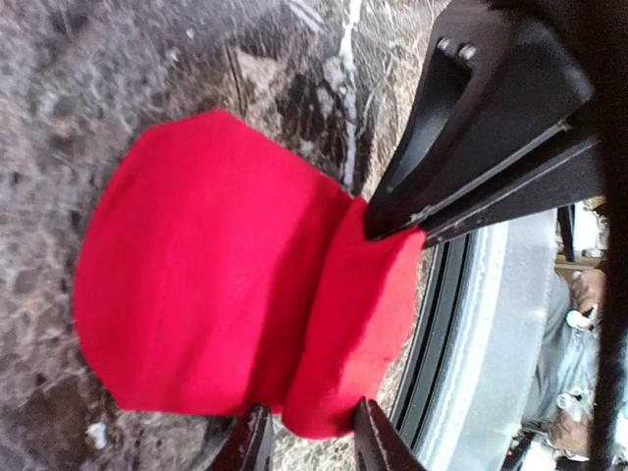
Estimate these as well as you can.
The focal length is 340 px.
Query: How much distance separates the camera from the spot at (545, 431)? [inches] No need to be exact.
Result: In this image, the depth of the spot at (545, 431) is roughly 24 inches.
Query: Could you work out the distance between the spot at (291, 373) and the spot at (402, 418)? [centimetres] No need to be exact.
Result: The direct distance between the spot at (291, 373) and the spot at (402, 418) works out to 11 centimetres.
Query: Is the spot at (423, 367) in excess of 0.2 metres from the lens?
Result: No.
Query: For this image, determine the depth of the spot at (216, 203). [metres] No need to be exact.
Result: From where the picture was taken, the spot at (216, 203) is about 0.08 metres away.
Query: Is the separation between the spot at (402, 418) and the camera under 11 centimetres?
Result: No.
